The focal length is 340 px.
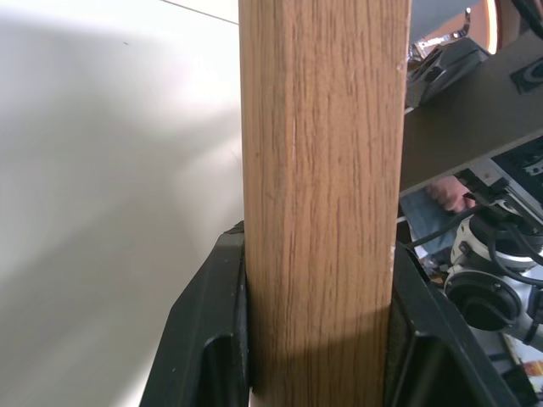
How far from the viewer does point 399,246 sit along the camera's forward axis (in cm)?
8.3

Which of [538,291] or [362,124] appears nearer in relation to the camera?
[362,124]

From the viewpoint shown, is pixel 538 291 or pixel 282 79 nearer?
pixel 282 79

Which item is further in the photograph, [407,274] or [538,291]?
[538,291]

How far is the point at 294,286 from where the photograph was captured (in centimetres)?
6.1

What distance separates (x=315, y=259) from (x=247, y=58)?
1.62 inches

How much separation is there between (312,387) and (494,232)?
0.908 feet

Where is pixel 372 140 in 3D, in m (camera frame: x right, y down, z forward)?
(0.018, -0.012, 0.061)

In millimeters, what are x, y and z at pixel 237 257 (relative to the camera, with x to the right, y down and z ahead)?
(-8, 12, 74)

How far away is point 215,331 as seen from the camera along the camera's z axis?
56 millimetres

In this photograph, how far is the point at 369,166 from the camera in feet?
0.20

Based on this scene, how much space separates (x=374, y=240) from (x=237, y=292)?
2.7 cm

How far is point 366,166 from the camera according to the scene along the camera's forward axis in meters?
0.06

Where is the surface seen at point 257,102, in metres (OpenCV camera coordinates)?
(-0.003, -0.019, 0.063)

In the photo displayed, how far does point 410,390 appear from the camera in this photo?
0.197 feet

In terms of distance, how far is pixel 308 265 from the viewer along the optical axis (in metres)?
0.06

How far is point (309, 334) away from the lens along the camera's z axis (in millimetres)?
63

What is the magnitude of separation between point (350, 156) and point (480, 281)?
30.7 centimetres

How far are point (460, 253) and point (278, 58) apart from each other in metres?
0.32

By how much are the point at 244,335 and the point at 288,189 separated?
0.03 metres

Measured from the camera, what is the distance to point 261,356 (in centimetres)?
6.8
